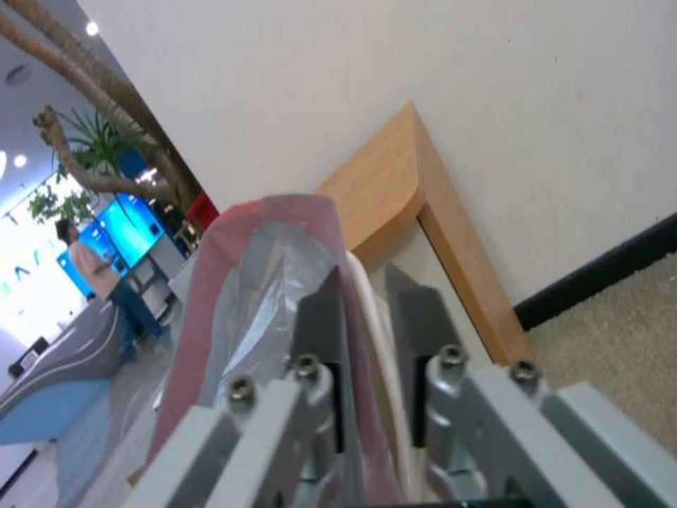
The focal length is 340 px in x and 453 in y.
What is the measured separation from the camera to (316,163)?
68.5cm

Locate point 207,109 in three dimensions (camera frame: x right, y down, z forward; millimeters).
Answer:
(-259, -217, 674)

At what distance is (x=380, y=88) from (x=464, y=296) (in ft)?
1.28

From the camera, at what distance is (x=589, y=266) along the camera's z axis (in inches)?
27.44

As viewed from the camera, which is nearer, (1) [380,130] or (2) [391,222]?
(2) [391,222]

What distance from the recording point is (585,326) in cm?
67.3

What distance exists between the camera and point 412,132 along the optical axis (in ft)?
1.46

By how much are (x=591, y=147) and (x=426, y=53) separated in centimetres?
32.7

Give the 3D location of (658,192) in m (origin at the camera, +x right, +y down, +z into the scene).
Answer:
(0.591, -0.090, 0.633)

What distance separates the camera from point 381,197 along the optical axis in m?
0.36

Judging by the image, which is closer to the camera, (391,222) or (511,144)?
(391,222)

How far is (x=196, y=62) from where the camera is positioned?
25.39 inches

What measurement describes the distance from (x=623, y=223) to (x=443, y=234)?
0.57m

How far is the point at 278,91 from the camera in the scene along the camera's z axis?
645mm

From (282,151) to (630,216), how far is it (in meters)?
0.68

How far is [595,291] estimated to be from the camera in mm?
704

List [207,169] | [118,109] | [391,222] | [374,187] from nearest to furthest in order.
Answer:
[391,222] → [374,187] → [207,169] → [118,109]

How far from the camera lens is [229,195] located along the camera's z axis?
73.5cm

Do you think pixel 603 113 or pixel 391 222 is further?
pixel 603 113

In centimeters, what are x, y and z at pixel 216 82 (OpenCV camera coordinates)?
(-23.5, -25.0, 65.4)

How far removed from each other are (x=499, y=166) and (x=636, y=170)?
0.24 metres

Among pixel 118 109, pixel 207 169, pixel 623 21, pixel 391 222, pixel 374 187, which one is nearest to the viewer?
pixel 391 222

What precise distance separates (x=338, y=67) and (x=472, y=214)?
1.098 feet
